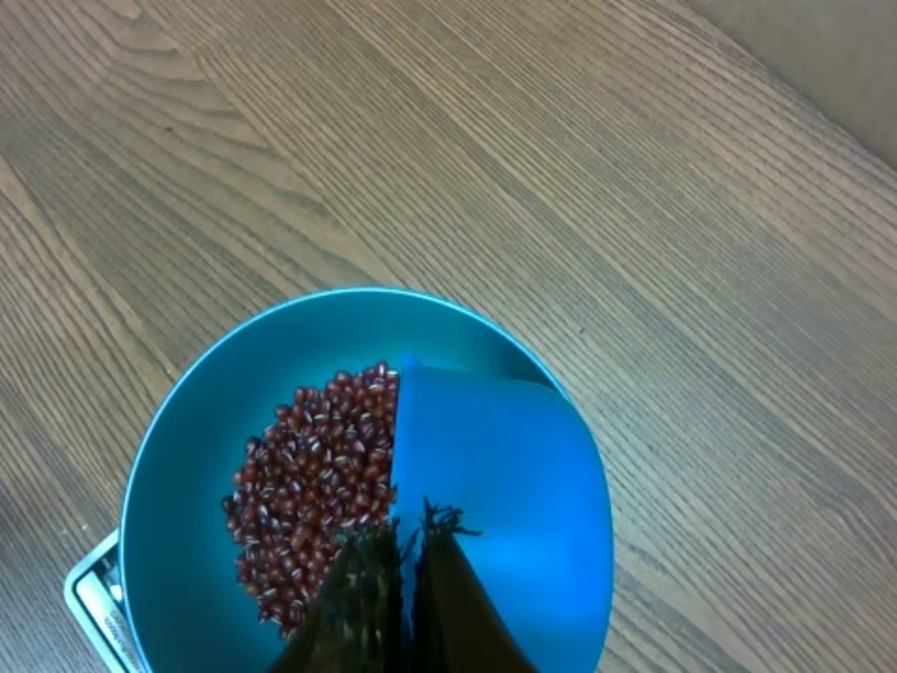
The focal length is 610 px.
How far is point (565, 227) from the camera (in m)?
0.34
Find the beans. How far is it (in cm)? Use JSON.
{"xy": [314, 490], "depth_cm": 25.5}
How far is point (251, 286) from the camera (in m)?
0.33
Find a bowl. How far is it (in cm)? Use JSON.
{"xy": [180, 488], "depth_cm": 23.3}
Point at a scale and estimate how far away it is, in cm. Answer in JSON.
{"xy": [96, 589], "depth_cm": 28.3}
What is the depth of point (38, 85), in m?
0.37
